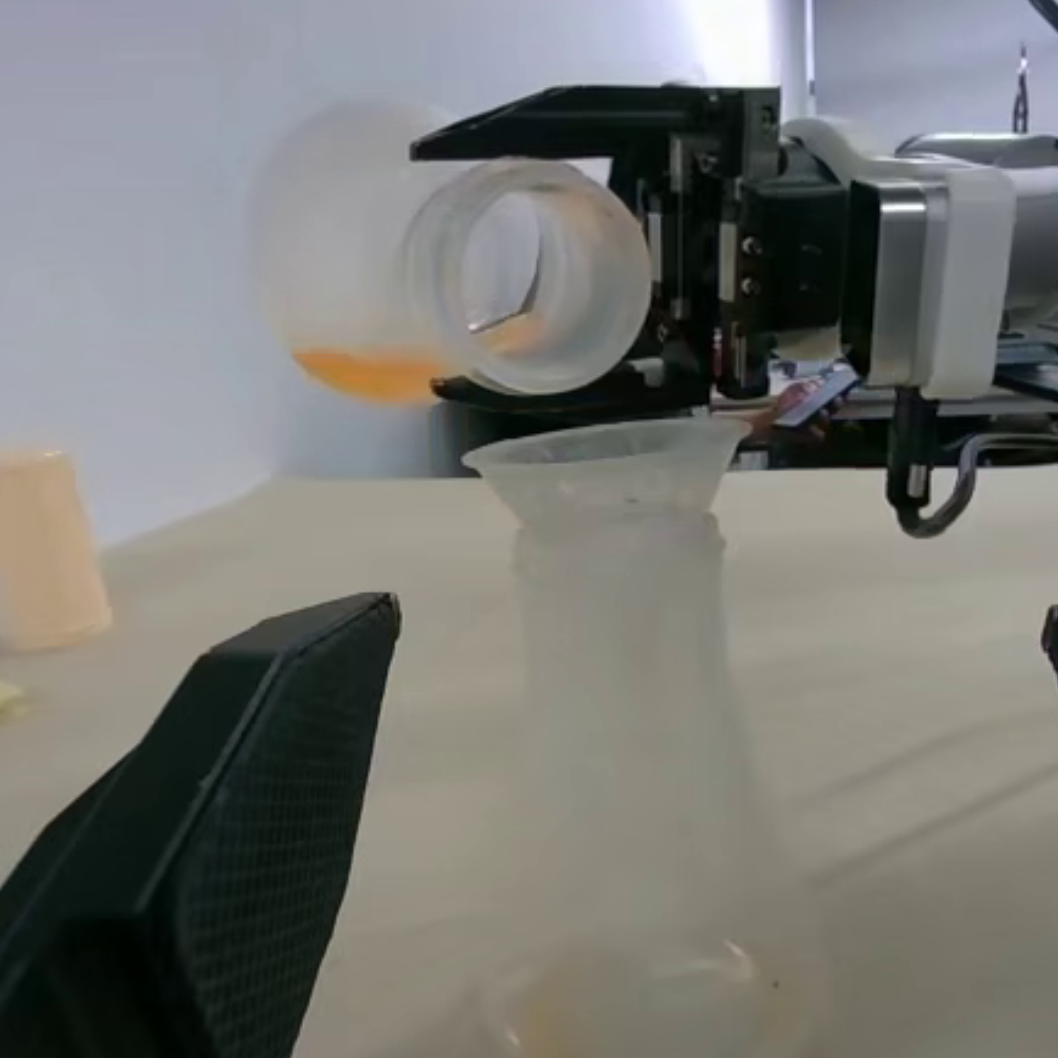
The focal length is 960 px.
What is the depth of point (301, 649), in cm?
7.7
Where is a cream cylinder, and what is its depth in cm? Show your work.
Position in the image: (35, 530)
Opposite edges: (13, 451), (64, 645)
Size in the image = sqrt((64 - 13)**2 + (645 - 451)**2) = 201 px
Actual size ~ 10.7 cm
Depth = focal length * actual size / size in the image = 960 * 10.7 / 201 = 51.1 cm
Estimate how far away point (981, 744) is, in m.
0.348
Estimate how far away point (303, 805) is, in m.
0.074
